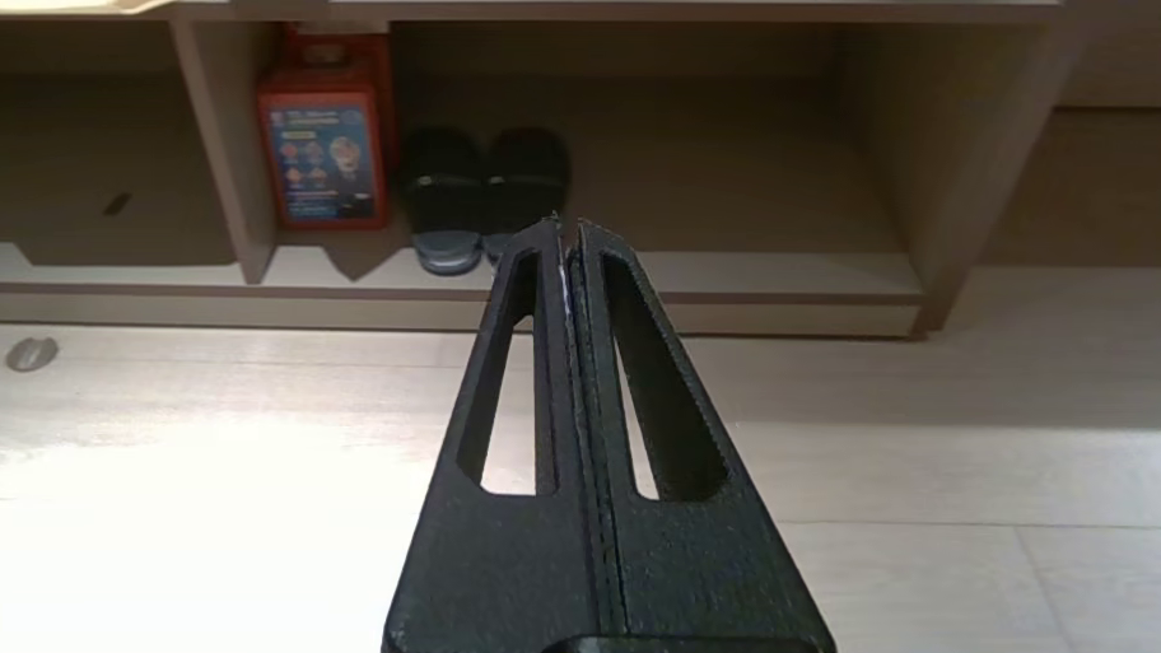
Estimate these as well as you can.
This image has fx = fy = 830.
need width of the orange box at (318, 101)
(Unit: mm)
136 mm

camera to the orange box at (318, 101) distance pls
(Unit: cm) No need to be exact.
94 cm

